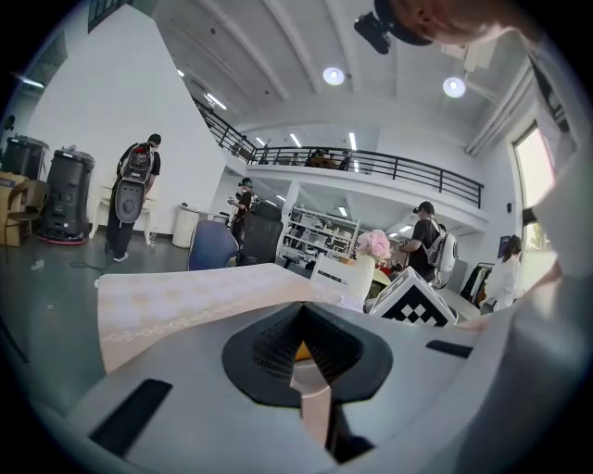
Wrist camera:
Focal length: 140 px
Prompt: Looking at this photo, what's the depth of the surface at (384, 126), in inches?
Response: It's 125.9 inches away.

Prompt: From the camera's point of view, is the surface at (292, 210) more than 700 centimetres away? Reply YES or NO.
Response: NO

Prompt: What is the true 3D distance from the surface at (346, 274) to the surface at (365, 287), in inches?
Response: It's about 15.0 inches.

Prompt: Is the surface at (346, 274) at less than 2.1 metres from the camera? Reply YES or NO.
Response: YES

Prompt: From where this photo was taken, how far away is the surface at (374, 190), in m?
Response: 2.962 metres.

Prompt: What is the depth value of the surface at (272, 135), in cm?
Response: Somewhere near 553.7 centimetres.

